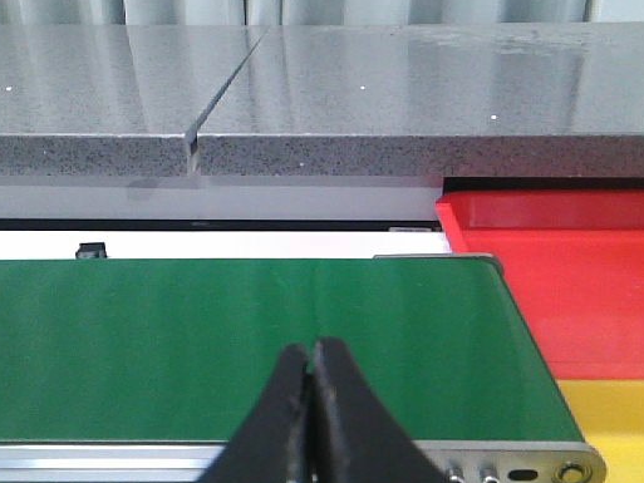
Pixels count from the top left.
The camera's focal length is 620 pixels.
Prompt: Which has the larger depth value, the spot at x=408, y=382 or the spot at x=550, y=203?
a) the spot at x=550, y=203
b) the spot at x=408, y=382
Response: a

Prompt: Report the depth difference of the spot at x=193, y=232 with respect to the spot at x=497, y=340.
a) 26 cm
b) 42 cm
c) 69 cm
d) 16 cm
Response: a

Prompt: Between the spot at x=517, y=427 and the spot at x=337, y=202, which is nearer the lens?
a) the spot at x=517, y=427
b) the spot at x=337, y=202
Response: a

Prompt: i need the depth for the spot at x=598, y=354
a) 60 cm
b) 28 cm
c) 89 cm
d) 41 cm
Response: d

